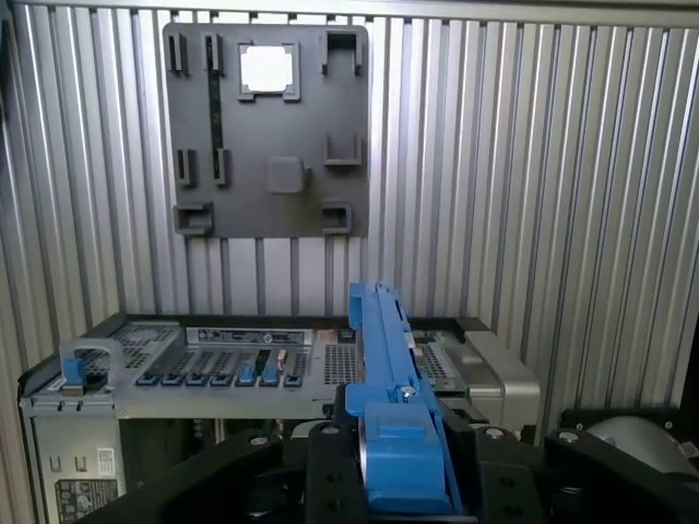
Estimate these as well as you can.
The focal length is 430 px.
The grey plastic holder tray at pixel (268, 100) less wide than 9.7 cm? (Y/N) N
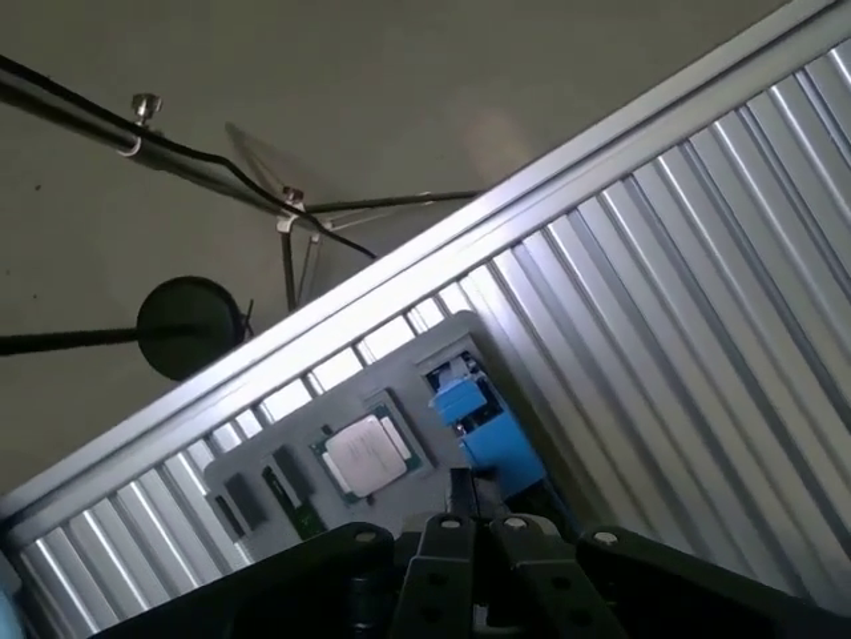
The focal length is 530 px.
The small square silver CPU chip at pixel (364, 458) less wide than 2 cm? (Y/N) N
